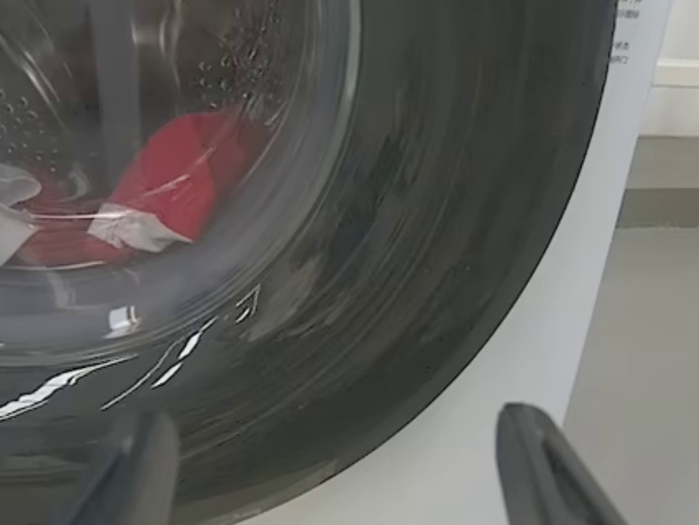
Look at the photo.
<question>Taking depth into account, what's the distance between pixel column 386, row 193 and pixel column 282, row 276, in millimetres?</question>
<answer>65 millimetres</answer>
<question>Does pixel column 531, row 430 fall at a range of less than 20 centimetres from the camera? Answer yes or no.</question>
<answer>yes</answer>
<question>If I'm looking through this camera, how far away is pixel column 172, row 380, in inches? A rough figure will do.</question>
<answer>15 inches</answer>
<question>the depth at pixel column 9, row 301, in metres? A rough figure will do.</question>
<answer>0.43 metres</answer>
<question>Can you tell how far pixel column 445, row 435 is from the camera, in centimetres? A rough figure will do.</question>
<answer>47 centimetres</answer>
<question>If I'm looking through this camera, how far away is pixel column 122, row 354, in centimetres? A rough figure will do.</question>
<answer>39 centimetres</answer>
